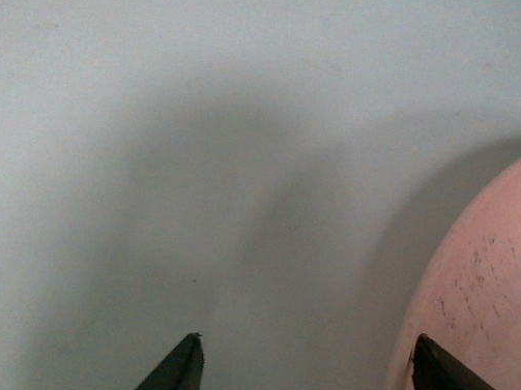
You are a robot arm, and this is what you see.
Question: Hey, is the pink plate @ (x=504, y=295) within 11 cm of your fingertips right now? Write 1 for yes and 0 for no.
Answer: 1

